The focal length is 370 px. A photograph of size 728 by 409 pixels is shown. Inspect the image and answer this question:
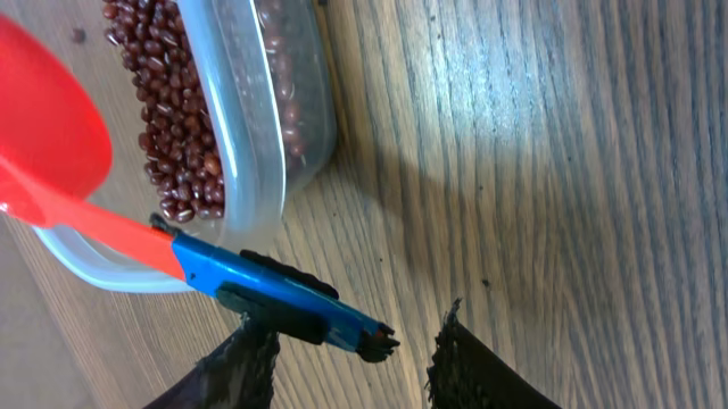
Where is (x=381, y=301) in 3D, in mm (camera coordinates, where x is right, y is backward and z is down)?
(10, -170, 46)

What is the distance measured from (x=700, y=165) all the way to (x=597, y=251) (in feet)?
0.122

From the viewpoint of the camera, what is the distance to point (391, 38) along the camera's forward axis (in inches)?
5.19

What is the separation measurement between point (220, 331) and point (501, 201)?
19.3 centimetres

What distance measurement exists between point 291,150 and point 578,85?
9.1cm

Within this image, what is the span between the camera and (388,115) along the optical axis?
0.463 ft

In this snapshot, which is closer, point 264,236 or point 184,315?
point 264,236

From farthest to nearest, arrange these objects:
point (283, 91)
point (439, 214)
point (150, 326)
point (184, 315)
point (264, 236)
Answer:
1. point (150, 326)
2. point (184, 315)
3. point (439, 214)
4. point (283, 91)
5. point (264, 236)

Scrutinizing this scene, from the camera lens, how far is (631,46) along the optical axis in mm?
103

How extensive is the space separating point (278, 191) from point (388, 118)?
0.066 metres

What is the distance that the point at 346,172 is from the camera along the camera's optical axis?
157 millimetres

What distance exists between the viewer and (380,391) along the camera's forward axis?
18.8 centimetres

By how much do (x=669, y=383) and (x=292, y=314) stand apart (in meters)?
0.134

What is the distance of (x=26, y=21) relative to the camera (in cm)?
22.7

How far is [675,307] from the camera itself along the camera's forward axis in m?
0.118

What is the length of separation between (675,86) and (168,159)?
174mm

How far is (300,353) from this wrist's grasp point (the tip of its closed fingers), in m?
0.127

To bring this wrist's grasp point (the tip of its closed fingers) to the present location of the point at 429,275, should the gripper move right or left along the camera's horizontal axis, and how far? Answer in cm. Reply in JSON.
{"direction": "right", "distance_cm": 2.9}

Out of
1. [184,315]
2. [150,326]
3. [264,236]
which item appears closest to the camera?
[264,236]

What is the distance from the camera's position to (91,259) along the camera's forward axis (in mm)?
128

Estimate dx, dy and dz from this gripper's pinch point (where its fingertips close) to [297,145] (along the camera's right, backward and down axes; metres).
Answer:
(-0.021, -0.026, -0.053)

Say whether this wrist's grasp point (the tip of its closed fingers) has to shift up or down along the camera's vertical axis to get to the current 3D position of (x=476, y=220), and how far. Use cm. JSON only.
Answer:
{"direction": "up", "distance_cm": 2.8}

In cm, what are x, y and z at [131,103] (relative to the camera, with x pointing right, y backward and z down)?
(-12.9, -20.6, -5.6)

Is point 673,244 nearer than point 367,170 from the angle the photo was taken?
Yes

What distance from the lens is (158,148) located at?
0.507ft

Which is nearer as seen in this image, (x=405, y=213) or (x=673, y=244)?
(x=673, y=244)

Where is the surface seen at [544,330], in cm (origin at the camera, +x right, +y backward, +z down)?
(7.0, -14.0, 4.9)
